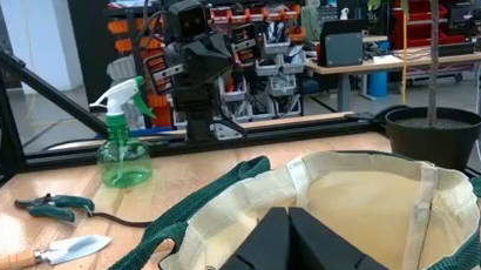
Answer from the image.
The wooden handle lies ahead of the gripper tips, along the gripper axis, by 9.9 inches.
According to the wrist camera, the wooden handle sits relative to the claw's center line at 7.8 inches down.
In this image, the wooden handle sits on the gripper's left.
